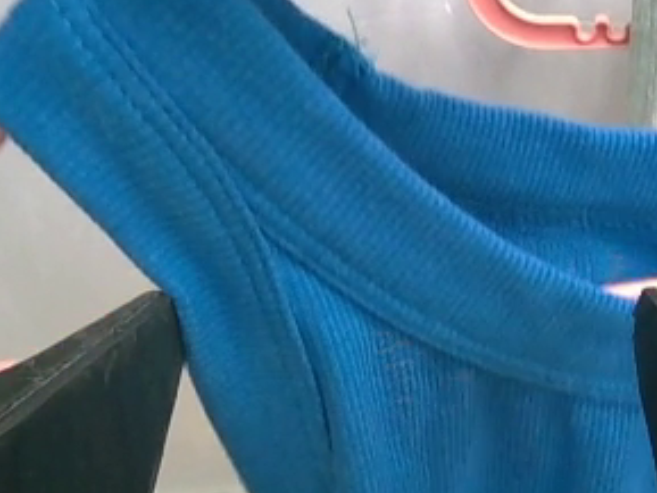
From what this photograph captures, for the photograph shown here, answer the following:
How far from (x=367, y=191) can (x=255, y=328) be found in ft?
0.102

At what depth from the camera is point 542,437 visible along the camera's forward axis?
0.179 m

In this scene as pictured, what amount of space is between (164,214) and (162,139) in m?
0.013

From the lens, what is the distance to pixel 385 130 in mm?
151

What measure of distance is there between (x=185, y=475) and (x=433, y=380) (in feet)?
1.855

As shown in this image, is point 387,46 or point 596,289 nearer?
point 596,289

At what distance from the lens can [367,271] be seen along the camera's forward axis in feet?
0.479

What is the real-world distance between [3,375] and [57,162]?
0.118 feet

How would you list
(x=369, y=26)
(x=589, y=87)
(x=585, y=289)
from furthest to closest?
(x=589, y=87)
(x=369, y=26)
(x=585, y=289)

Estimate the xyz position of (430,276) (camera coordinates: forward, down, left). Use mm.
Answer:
(149, 5, -17)

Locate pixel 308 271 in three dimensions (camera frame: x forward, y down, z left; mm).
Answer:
(145, 4, 3)

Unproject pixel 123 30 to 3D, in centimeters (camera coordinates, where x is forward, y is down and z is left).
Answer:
(12.3, -2.9, 2.8)

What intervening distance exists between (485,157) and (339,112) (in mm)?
41

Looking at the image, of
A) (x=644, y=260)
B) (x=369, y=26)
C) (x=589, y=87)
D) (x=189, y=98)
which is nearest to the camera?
(x=189, y=98)

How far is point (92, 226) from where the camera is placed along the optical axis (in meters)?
0.551

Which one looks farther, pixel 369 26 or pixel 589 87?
pixel 589 87

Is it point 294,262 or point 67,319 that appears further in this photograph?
point 67,319

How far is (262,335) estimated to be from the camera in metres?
0.151

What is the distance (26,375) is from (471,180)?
0.087 m

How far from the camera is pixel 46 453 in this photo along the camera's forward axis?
0.328 ft

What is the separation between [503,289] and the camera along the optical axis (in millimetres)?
153

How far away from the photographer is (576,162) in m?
0.167

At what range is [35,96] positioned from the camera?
0.417 feet
